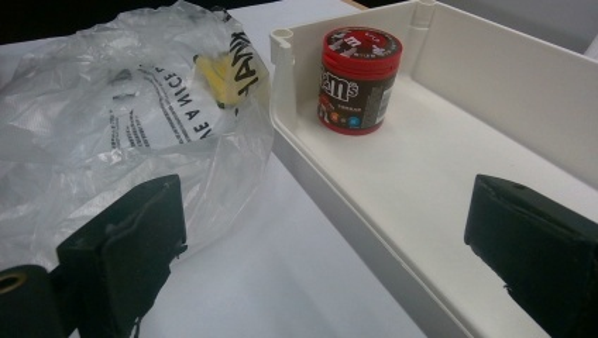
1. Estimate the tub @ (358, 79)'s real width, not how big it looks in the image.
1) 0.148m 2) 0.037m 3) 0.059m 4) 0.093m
3) 0.059m
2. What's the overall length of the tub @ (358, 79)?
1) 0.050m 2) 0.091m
2) 0.091m
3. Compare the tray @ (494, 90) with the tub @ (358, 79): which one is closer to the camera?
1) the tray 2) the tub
2) the tub
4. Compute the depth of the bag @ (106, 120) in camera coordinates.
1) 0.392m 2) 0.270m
2) 0.270m
